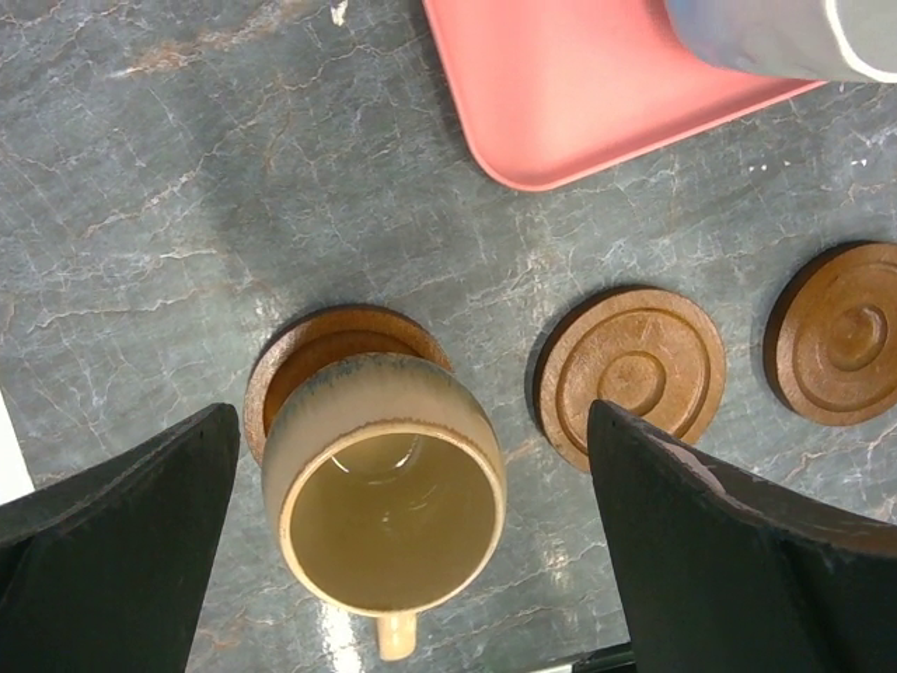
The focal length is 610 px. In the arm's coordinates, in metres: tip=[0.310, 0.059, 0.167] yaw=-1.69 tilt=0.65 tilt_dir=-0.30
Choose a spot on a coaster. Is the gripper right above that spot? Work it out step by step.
Coaster: at (637, 351)
Where the gripper would land: (369, 304)
Offset right in the picture: about 0.144 m
Offset up in the picture: about -0.031 m
Picture right, in the arm's axes = (cos(yaw), sin(yaw)) = (cos(-1.69), sin(-1.69)) = (-0.119, -0.993)
Picture up, in the arm's axes = (-sin(yaw), cos(yaw)) = (0.993, -0.119)
Move = offset right * picture right + offset up * picture up = 0.144 * (-0.119, -0.993) + (-0.031) * (0.993, -0.119) = (-0.048, -0.139) m
New position = tip + move = (0.310, 0.059) + (-0.048, -0.139) = (0.262, -0.080) m
Distance to move = sqrt((-0.048)^2 + (-0.139)^2) = 0.147 m
Lined up (within 0.02 m)? 0.147 >= 0.02, so no
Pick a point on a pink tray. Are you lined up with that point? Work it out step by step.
Pink tray: at (583, 90)
Where the gripper would land: (369, 304)
Offset right in the picture: about 0.106 m
Offset up in the picture: about 0.099 m
Picture right, in the arm's axes = (cos(yaw), sin(yaw)) = (cos(-1.69), sin(-1.69)) = (-0.119, -0.993)
Picture up, in the arm's axes = (-sin(yaw), cos(yaw)) = (0.993, -0.119)
Move = offset right * picture right + offset up * picture up = 0.106 * (-0.119, -0.993) + 0.099 * (0.993, -0.119) = (0.086, -0.117) m
New position = tip + move = (0.310, 0.059) + (0.086, -0.117) = (0.396, -0.058) m
Distance to move = sqrt(0.086^2 + (-0.117)^2) = 0.145 m
Lined up (within 0.02 m)? 0.145 >= 0.02, so no
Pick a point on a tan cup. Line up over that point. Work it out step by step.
Tan cup: at (384, 483)
Where the gripper would land: (369, 304)
Offset right in the picture: about 0.006 m
Offset up in the picture: about -0.091 m
Picture right, in the arm's axes = (cos(yaw), sin(yaw)) = (cos(-1.69), sin(-1.69)) = (-0.119, -0.993)
Picture up, in the arm's axes = (-sin(yaw), cos(yaw)) = (0.993, -0.119)
Move = offset right * picture right + offset up * picture up = 0.006 * (-0.119, -0.993) + (-0.091) * (0.993, -0.119) = (-0.091, 0.005) m
New position = tip + move = (0.310, 0.059) + (-0.091, 0.005) = (0.219, 0.064) m
Distance to move = sqrt((-0.091)^2 + 0.005^2) = 0.091 m
Lined up before moving (within 0.02 m)? 0.091 >= 0.02, so no
